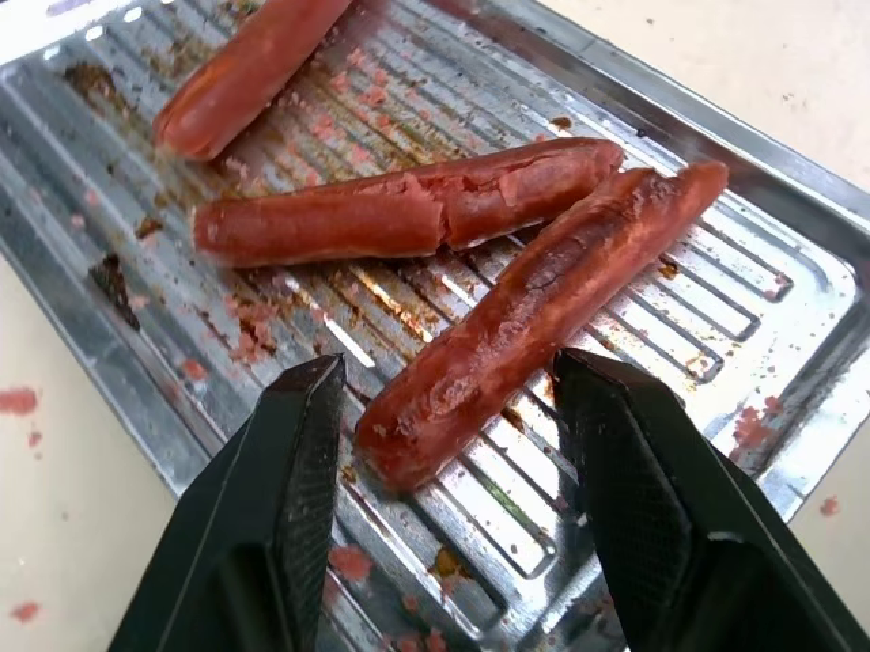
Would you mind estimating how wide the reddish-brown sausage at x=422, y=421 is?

That'd be about 0.017 metres.

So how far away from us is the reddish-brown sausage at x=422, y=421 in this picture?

That's 0.090 metres.

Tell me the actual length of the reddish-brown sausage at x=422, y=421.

Looks like 0.080 metres.

